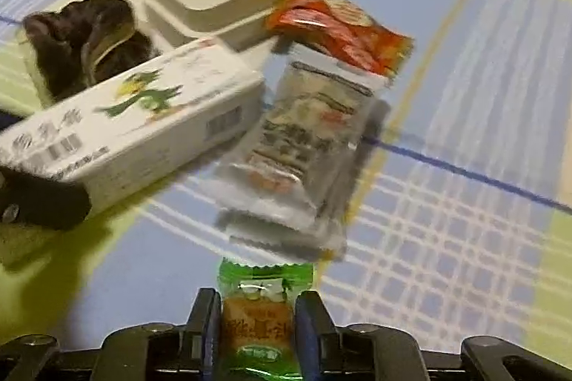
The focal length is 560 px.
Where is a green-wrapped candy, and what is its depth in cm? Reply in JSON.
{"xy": [261, 325], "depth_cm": 13.7}
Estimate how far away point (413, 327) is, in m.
0.17
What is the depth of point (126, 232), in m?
0.20
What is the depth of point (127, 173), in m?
0.20
